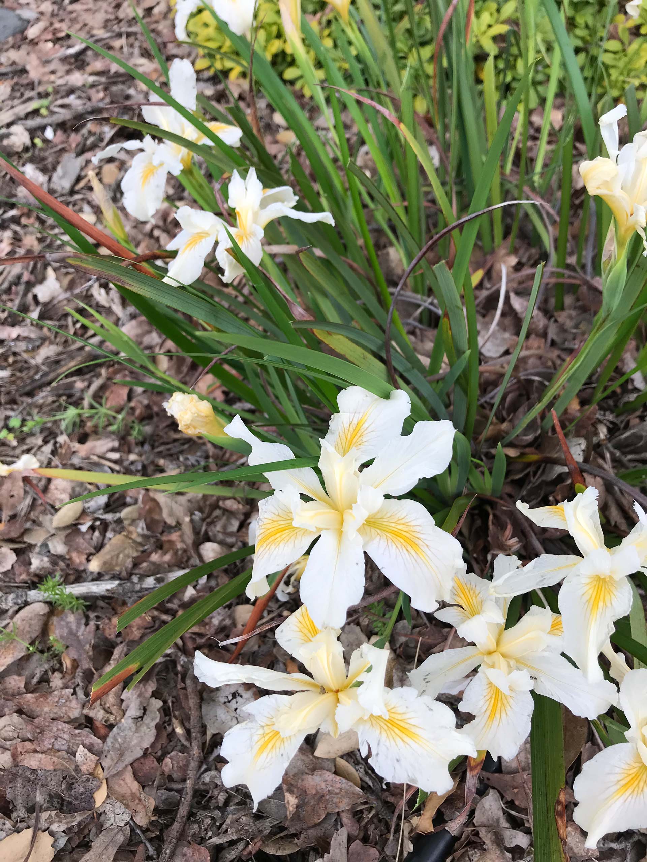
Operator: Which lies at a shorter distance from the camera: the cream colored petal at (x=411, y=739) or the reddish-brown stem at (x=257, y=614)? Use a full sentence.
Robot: Out of the cream colored petal at (x=411, y=739) and the reddish-brown stem at (x=257, y=614), closest to the camera is the cream colored petal.
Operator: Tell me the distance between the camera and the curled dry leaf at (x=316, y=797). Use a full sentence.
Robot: The range from the camera to the curled dry leaf at (x=316, y=797) is 10.6 in.
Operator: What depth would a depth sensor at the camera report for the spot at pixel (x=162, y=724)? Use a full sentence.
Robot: From the look of it, the spot at pixel (x=162, y=724) is 12.2 in from the camera.
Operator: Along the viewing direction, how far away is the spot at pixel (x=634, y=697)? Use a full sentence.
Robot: The spot at pixel (x=634, y=697) sits 7.8 in from the camera.
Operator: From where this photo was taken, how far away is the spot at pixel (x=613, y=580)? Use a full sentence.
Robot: The scene depth at the spot at pixel (x=613, y=580) is 7.7 in.
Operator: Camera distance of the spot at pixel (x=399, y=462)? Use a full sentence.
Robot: The photo places the spot at pixel (x=399, y=462) at a depth of 8.4 in.
